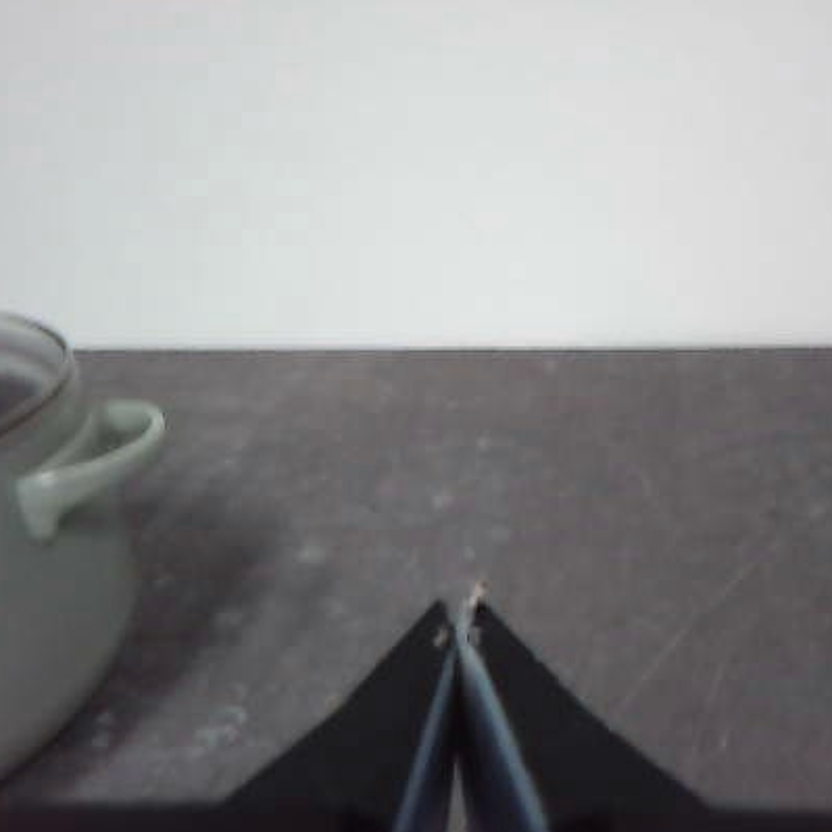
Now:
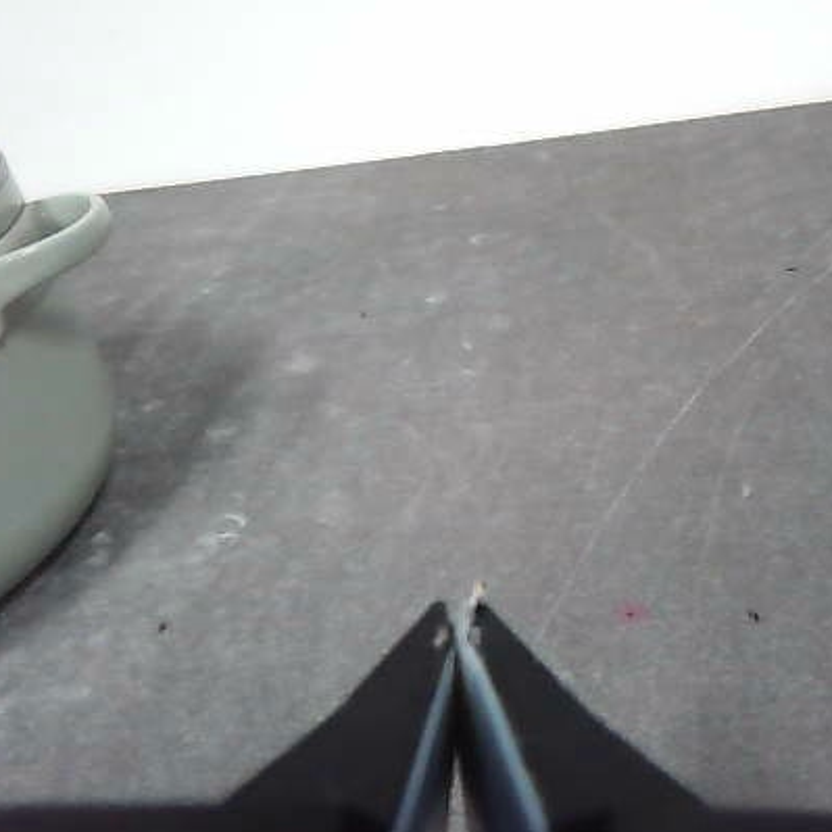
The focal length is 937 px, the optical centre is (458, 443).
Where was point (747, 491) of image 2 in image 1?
[723, 744]
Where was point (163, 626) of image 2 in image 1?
hidden
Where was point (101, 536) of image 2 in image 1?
[105, 717]
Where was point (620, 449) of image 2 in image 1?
[607, 683]
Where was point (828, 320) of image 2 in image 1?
[806, 572]
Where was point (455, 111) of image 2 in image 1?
[473, 314]
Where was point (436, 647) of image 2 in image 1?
on the gripper
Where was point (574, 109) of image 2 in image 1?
[582, 325]
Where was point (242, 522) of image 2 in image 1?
[242, 718]
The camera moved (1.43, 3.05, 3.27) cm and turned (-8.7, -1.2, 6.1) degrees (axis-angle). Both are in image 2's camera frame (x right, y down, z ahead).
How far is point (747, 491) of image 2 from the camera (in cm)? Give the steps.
Match in image 1: (723, 744)
Lens distortion: small
Corrected for the turn = (723, 744) rotated by (8.7, 1.2, -6.1) degrees = (757, 565)
Disparity in y = 565 - 491 = 74 px
Pixels from centre = 565 - 443 = 122 px
Depth = (focal length * move down - pixels from centre * move ahead) / disparity = (937 * 3.05 - 122 * 3.27) / 74 = (2857.85 - 398.94) / 74 = 2458.91 / 74 = 33.2 cm
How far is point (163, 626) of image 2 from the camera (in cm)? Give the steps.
Match in image 1: hidden, so can't triangulate
Depth ~ 32.5 cm
